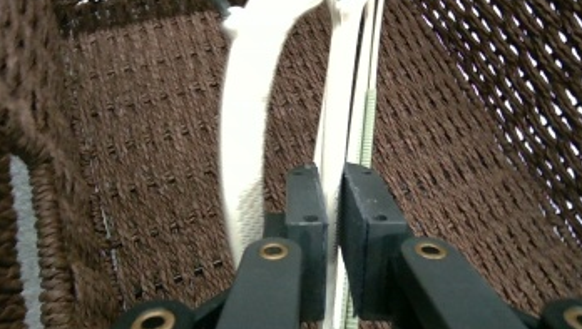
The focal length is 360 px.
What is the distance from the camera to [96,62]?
226 millimetres

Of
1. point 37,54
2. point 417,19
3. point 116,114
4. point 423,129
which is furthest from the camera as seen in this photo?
point 417,19

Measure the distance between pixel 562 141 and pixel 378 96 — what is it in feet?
0.374

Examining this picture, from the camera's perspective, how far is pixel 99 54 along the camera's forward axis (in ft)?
0.750

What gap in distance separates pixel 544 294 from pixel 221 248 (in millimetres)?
183

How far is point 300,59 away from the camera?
245mm

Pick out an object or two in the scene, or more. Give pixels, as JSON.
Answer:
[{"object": "cream hanger", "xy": [331, 136]}]

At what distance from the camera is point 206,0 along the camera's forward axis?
0.257 m

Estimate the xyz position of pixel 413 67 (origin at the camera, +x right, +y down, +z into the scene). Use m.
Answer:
(0.087, -0.069, 0.256)

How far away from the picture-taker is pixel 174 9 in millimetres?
251

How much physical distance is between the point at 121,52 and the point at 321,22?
5.35 inches

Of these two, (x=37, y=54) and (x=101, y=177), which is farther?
(x=101, y=177)

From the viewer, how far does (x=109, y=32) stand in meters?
0.237

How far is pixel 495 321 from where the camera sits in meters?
0.052

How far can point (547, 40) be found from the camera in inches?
8.17

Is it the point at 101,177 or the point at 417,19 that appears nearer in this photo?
the point at 101,177

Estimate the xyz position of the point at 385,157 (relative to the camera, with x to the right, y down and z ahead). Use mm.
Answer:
(59, -4, 225)

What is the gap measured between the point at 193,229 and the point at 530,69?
0.732ft
